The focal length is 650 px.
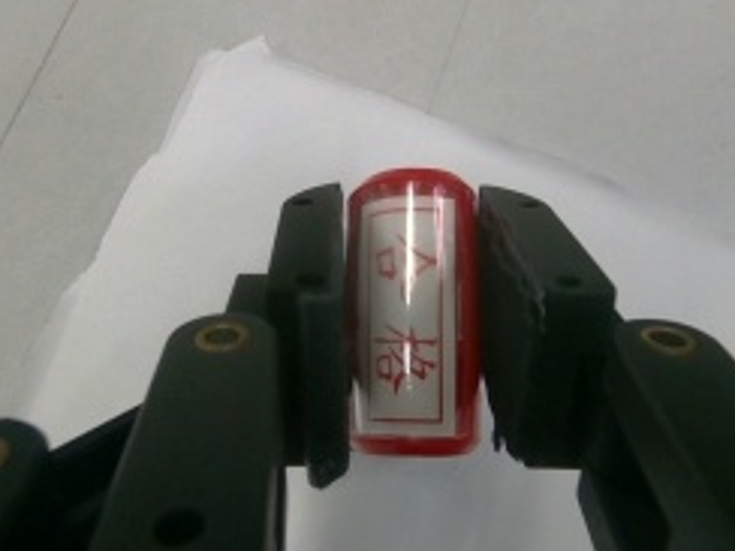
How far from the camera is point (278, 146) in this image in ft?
0.495

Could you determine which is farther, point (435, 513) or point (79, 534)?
point (435, 513)

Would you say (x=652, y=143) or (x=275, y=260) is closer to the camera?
(x=275, y=260)

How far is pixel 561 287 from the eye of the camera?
0.270 ft

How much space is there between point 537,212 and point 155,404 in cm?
6.6

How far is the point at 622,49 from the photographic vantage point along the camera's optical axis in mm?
170

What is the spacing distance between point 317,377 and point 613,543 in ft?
0.136

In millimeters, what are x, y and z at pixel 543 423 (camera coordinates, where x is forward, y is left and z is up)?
(88, -24, -20)

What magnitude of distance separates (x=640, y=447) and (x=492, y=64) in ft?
0.390

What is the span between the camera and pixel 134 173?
15.1cm

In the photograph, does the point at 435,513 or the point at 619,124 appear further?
the point at 619,124

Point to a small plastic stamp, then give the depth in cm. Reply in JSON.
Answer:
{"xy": [414, 311], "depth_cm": 10.3}

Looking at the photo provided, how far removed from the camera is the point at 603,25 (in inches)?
6.76

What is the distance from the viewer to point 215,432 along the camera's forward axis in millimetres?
64

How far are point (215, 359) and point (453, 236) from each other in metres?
0.046

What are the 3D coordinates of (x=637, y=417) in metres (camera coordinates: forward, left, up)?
(0.071, -0.030, -0.016)

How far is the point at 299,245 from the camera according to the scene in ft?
0.314

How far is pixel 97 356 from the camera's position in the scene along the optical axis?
0.138 metres
